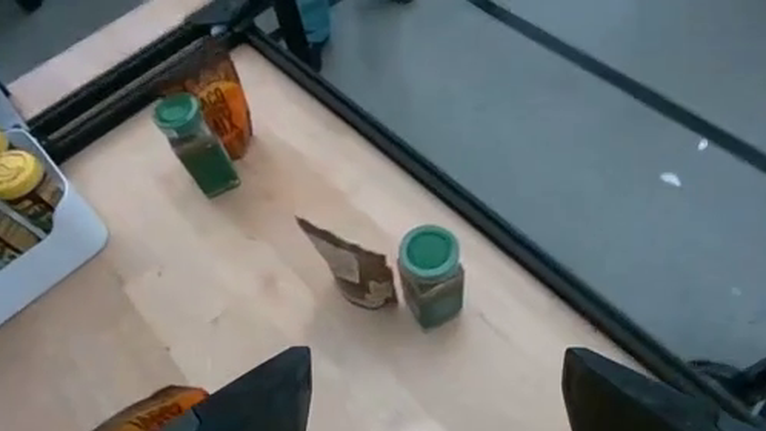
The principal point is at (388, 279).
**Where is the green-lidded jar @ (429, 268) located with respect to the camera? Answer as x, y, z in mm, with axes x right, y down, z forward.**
[30, -7, 368]

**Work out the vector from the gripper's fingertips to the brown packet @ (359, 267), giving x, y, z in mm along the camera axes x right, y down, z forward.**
[-35, -27, 292]

